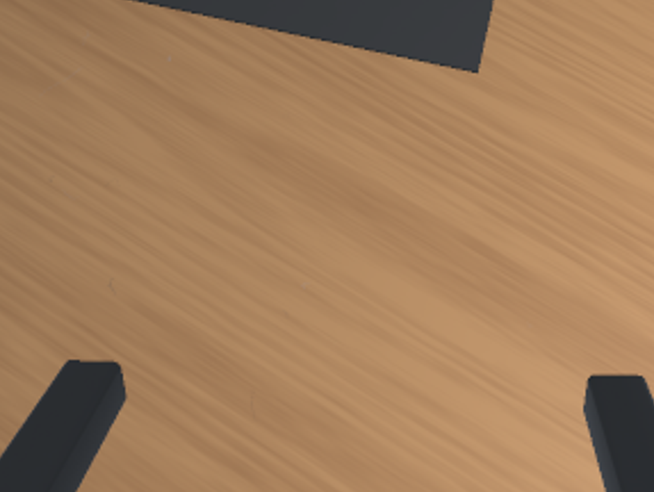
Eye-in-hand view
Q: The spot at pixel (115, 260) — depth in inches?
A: 11.5 inches
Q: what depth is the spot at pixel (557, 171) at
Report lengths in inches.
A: 11.2 inches
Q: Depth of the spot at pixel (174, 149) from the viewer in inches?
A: 11.8 inches
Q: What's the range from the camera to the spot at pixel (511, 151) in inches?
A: 11.3 inches
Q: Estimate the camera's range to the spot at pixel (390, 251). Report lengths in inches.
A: 11.2 inches
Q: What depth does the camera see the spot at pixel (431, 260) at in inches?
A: 11.1 inches
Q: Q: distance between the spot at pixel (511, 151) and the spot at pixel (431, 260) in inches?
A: 2.1 inches
